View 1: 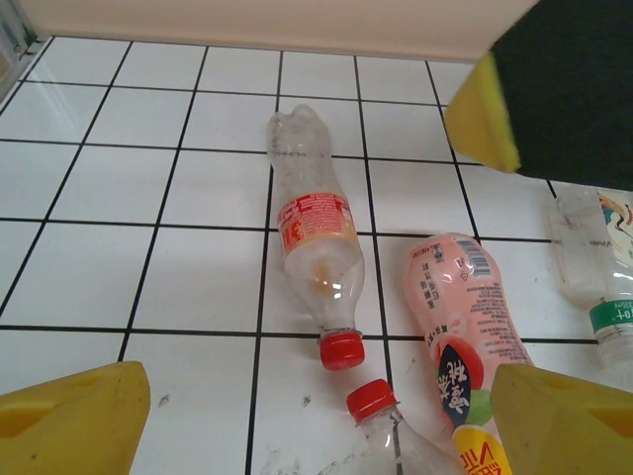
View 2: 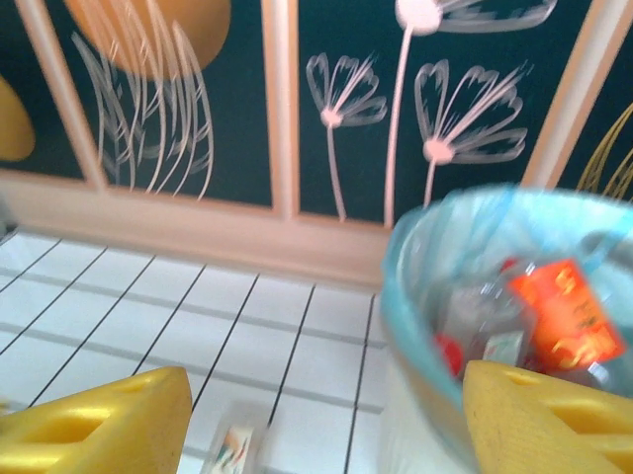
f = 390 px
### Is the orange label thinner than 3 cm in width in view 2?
No.

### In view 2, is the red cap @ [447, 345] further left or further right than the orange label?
Left.

